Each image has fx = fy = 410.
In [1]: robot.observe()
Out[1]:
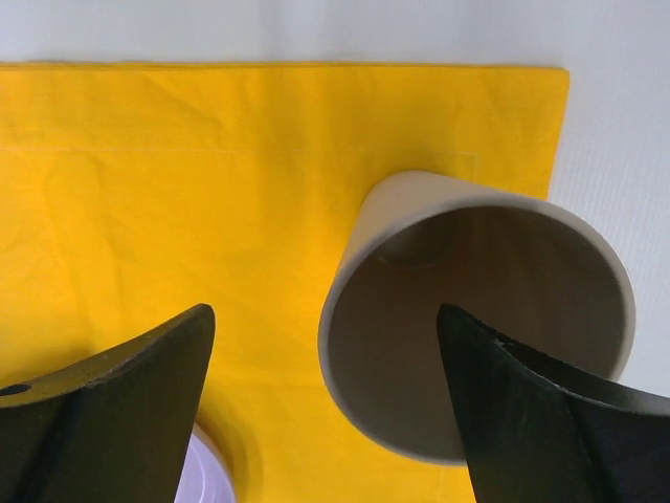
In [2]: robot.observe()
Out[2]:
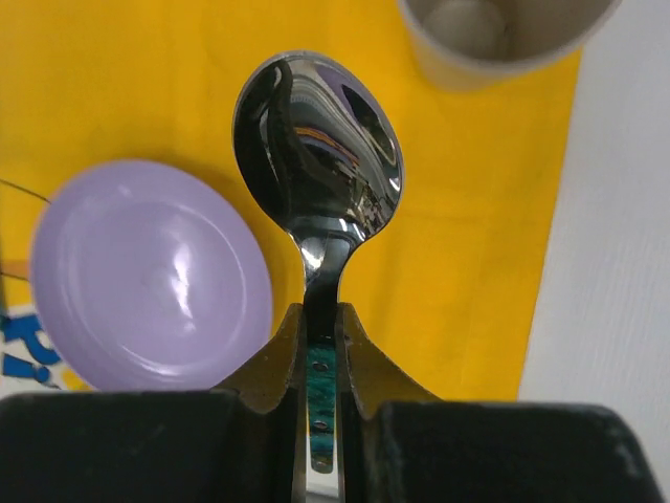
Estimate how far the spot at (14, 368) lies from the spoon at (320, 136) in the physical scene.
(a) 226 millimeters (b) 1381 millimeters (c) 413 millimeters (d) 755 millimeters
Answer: c
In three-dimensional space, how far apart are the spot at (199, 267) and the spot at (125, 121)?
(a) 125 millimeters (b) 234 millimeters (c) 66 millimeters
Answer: a
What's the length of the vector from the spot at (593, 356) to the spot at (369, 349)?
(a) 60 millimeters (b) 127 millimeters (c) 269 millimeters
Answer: c
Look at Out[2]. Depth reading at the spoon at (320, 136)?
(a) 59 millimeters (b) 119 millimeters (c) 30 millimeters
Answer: b
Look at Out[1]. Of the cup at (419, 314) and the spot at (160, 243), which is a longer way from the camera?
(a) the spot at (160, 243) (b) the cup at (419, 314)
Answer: a
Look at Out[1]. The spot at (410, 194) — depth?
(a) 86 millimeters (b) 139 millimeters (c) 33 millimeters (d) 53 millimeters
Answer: b
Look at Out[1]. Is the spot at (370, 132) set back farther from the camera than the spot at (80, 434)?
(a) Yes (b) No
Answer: a
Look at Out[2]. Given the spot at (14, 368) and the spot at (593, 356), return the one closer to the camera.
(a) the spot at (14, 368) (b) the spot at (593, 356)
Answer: b
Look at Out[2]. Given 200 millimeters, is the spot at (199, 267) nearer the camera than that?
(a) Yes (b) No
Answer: b
